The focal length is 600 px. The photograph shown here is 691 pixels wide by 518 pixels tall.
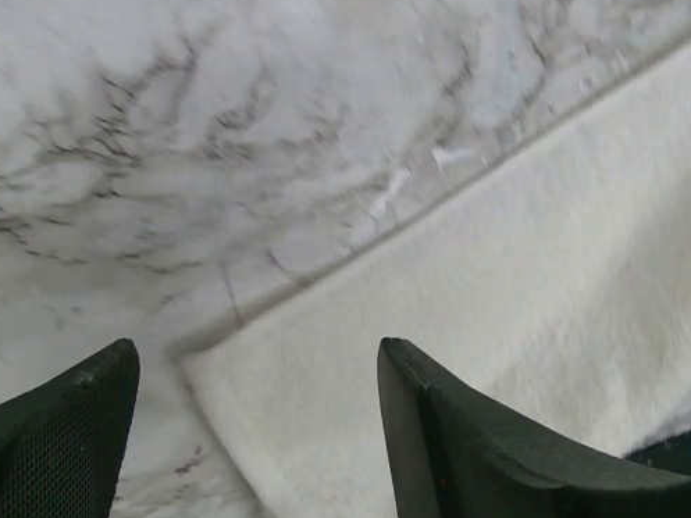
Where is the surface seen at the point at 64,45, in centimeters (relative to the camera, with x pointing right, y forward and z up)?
(-8.5, 17.5, 6.5)

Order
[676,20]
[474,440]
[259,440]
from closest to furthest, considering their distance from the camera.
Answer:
[474,440]
[259,440]
[676,20]

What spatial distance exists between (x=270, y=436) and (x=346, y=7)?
16.4cm

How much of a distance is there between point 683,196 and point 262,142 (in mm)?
204

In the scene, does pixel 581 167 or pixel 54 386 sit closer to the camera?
pixel 54 386

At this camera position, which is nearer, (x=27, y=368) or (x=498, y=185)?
(x=27, y=368)

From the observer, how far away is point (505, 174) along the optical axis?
9.88 inches

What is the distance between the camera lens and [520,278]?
0.882ft

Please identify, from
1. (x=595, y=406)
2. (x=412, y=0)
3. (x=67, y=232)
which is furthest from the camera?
(x=595, y=406)

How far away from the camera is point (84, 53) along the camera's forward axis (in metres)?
0.177

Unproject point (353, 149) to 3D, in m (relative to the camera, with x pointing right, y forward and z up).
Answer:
(0.002, 0.222, 0.040)

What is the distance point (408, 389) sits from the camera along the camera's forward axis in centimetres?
11.8

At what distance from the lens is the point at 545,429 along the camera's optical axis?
0.307 feet

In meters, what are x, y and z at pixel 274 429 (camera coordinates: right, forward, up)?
(-0.029, 0.240, -0.069)

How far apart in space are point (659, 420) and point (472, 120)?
20.6cm

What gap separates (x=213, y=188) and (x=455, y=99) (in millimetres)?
97

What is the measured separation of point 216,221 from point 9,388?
0.091 metres

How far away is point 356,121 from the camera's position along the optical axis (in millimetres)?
219

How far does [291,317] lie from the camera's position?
9.05 inches

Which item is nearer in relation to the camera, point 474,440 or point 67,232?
point 474,440

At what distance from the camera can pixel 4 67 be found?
0.557 ft

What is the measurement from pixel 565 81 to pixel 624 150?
46 mm

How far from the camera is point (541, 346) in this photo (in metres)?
0.285
